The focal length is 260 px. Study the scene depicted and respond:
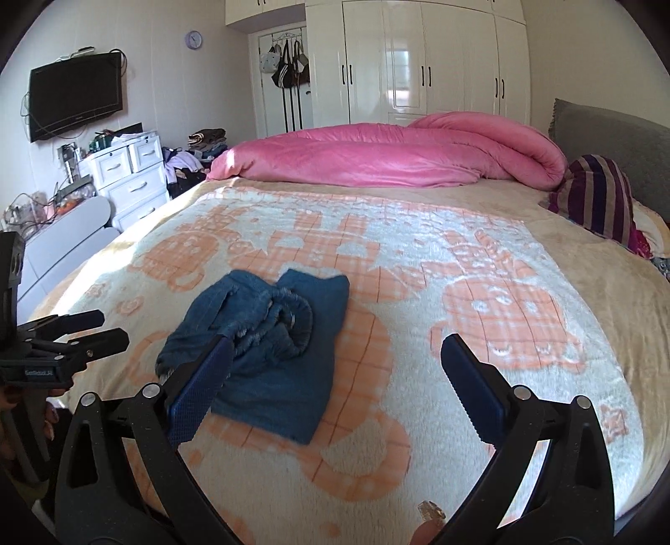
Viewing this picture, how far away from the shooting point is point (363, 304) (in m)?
0.355

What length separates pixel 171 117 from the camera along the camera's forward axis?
1.652 m

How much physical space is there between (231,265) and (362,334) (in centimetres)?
27.8

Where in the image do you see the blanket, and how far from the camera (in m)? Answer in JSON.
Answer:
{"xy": [460, 260], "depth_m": 0.427}

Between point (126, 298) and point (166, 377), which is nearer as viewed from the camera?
point (166, 377)

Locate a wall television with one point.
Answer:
(75, 100)

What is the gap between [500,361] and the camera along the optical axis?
0.245 metres

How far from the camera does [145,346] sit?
0.932ft

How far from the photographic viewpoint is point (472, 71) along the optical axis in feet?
5.701

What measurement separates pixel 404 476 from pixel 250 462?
0.138m

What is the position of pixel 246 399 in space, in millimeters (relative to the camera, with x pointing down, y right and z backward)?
(134, -89, -226)

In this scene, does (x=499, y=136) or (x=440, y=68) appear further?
(x=440, y=68)

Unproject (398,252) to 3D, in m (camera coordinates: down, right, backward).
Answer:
(-0.026, 0.115, -0.458)

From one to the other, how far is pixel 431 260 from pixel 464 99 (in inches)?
99.54

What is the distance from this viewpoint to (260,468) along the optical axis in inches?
6.74

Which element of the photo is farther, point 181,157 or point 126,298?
point 181,157

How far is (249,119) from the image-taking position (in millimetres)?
2921

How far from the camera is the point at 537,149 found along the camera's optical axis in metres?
0.779

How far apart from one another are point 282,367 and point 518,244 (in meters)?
0.528
